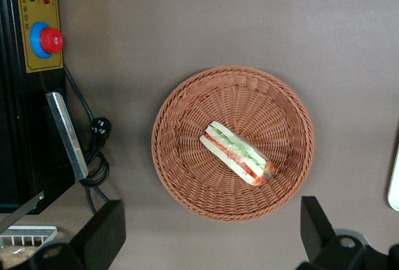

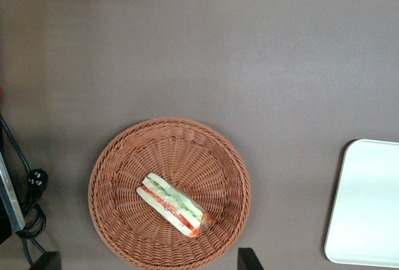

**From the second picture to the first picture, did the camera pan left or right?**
left

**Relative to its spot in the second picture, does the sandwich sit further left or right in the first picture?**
right

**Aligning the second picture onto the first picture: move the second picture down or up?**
up

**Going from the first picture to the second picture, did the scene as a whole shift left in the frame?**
yes

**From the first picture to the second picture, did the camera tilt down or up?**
up

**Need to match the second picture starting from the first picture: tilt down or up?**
up

